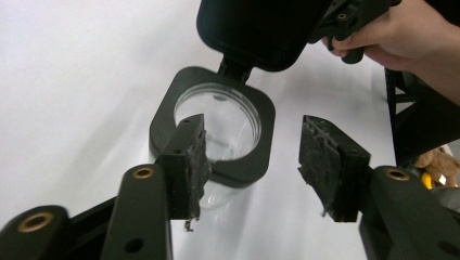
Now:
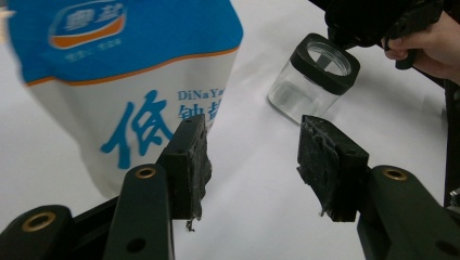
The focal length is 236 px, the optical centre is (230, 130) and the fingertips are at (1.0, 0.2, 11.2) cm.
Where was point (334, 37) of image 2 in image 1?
[225, 63]
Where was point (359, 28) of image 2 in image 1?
[264, 42]
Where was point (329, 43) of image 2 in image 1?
[221, 76]
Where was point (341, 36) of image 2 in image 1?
[237, 59]
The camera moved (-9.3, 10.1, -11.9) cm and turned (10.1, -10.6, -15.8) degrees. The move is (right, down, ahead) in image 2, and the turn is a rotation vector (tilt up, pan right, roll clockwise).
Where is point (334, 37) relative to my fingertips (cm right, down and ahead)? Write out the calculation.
Match in image 1: (225, 63)
Lens distortion: small
With the camera's turn undone = (225, 63) rotated by (-10.1, 10.6, 15.8) degrees = (281, 112)
Shift in y = 112 - 37 = 75 px
Pixels from centre = 112 - 130 = -18 px
Depth = (focal length * move down - pixels from centre * move ahead) / shift = (236 * 10.1 - (-18) * (-11.9)) / 75 = (2383.6 - 214.2) / 75 = 2169.4 / 75 = 28.9 cm
Right of the camera ≈ 12.9 cm
Down from the camera ≈ -11.5 cm
Offset = (right, down, depth) - fingertips = (12.9, -11.5, 28.9) - (1.0, 0.2, 11.2) = (11.9, -11.7, 17.7) cm
Is that point where the fingertips would close? no
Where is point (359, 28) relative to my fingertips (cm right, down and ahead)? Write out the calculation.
Match in image 1: (264, 42)
Lens distortion: small
With the camera's turn undone = (264, 42) rotated by (-10.1, 10.6, 15.8) degrees = (325, 102)
Shift in y = 102 - 28 = 74 px
Pixels from centre = 102 - 130 = -28 px
Depth = (focal length * move down - pixels from centre * move ahead) / shift = (236 * 10.1 - (-28) * (-11.9)) / 74 = (2383.6 - 333.2) / 74 = 2050.4 / 74 = 27.7 cm
Right of the camera ≈ 15.4 cm
Down from the camera ≈ -12.1 cm
Offset = (right, down, depth) - fingertips = (15.4, -12.1, 27.7) - (1.0, 0.2, 11.2) = (14.4, -12.3, 16.5) cm
Is that point where the fingertips would close? no
